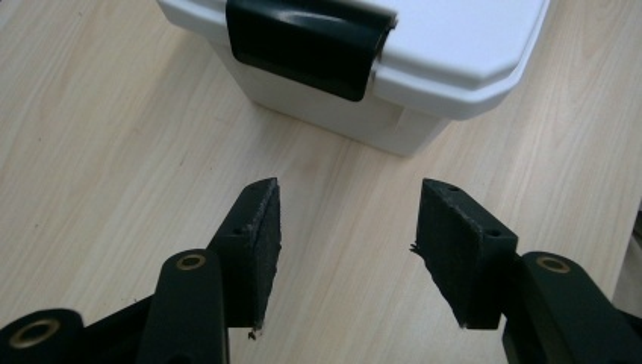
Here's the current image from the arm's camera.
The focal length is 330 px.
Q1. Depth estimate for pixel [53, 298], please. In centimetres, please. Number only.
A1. 26.1

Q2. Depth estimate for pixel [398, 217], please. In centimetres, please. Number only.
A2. 25.6

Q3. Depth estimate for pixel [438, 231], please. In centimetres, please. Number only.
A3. 9.1

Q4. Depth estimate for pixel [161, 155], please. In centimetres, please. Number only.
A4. 28.0

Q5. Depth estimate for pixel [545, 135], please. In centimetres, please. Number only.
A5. 26.1

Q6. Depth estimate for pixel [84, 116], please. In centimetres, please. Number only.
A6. 29.4

